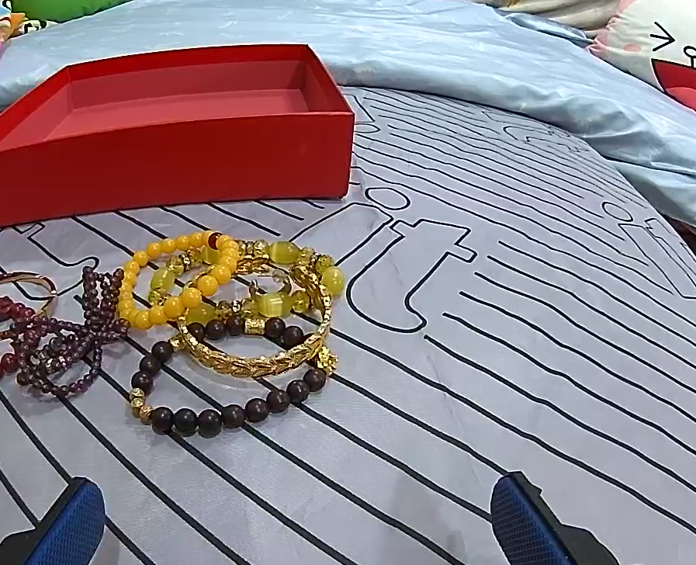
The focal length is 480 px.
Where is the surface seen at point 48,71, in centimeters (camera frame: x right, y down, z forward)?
(-31.7, -24.8, 41.9)

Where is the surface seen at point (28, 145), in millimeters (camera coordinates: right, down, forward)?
(-167, -80, 210)

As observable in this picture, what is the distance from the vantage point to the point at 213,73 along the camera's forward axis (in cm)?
42.4

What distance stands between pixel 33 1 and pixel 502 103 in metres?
0.95

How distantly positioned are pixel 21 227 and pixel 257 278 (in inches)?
6.18

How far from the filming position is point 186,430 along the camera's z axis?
0.14m

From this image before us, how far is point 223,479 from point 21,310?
0.12 meters

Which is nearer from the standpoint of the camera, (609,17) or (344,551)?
(344,551)

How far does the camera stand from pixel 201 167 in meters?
0.24

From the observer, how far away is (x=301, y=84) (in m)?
0.45

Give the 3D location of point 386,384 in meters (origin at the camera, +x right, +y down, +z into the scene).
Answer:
(0.014, 0.036, 0.171)

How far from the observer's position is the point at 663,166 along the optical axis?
47.6 cm

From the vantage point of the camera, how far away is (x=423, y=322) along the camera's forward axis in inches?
7.78

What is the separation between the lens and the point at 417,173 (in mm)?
312

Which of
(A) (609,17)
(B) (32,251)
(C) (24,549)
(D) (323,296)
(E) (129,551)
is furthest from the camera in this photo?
(A) (609,17)

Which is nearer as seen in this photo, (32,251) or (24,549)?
(24,549)

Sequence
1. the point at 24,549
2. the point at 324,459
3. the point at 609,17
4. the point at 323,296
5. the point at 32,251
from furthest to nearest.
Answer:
1. the point at 609,17
2. the point at 32,251
3. the point at 323,296
4. the point at 324,459
5. the point at 24,549

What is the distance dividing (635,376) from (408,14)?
2.851ft

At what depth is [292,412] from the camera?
158 mm

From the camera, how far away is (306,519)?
0.13 metres

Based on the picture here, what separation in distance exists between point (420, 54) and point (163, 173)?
0.38 meters

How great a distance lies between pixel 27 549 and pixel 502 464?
5.52 inches
